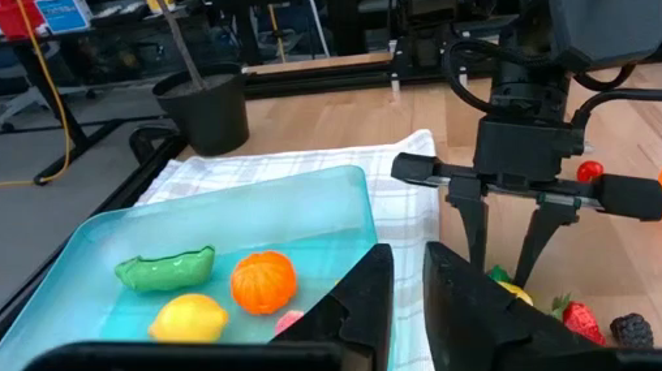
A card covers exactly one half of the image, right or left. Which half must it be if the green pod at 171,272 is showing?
right
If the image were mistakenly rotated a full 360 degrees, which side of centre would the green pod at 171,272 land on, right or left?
left
